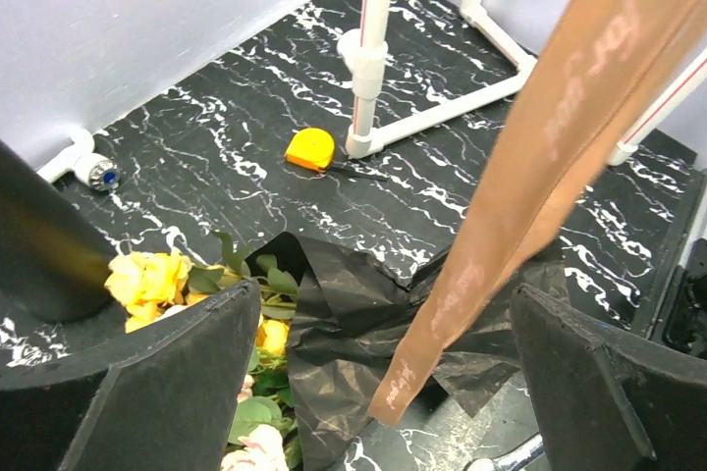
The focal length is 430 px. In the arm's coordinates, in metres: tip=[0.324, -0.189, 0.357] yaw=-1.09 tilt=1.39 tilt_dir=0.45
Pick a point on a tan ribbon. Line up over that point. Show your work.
Tan ribbon: at (622, 41)
Spot straight below the gripper: (330, 402)
Error right in the picture ≈ 0.027 m
Error up in the picture ≈ 0.013 m
Picture right, in the arm's axes = (cos(yaw), sin(yaw)) = (cos(-1.09), sin(-1.09)) = (0.462, -0.887)
Picture up, in the arm's axes = (-sin(yaw), cos(yaw)) = (0.887, 0.462)
Move = error right · picture right + error up · picture up = 0.027 · (0.462, -0.887) + 0.013 · (0.887, 0.462) = (0.024, -0.018) m
New position = tip + move = (0.324, -0.189) + (0.024, -0.018) = (0.348, -0.207) m
Distance to move = √(0.024² + (-0.018)²) = 0.030 m
Lined up to begin with (within 0.02 m)? 0.030 ≥ 0.02, so no
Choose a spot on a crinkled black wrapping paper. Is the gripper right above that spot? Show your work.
Crinkled black wrapping paper: at (358, 306)
Spot straight below the gripper: (330, 402)
Error right in the picture ≈ 0.020 m
Error up in the picture ≈ 0.086 m
Picture right, in the arm's axes = (cos(yaw), sin(yaw)) = (cos(-1.09), sin(-1.09)) = (0.462, -0.887)
Picture up, in the arm's axes = (-sin(yaw), cos(yaw)) = (0.887, 0.462)
Move = error right · picture right + error up · picture up = 0.020 · (0.462, -0.887) + 0.086 · (0.887, 0.462) = (0.086, 0.022) m
New position = tip + move = (0.324, -0.189) + (0.086, 0.022) = (0.410, -0.167) m
Distance to move = √(0.086² + 0.022²) = 0.089 m
Lined up (within 0.02 m)? 0.089 ≥ 0.02, so no
